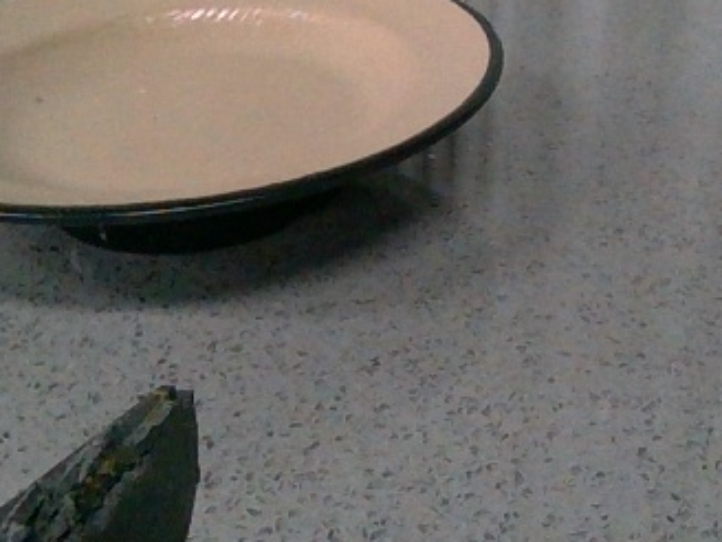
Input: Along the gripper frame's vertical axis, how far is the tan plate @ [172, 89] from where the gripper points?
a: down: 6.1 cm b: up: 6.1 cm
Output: a
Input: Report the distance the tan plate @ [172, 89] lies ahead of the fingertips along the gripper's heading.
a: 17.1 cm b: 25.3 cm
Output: b
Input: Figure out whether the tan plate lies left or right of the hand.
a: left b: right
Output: a
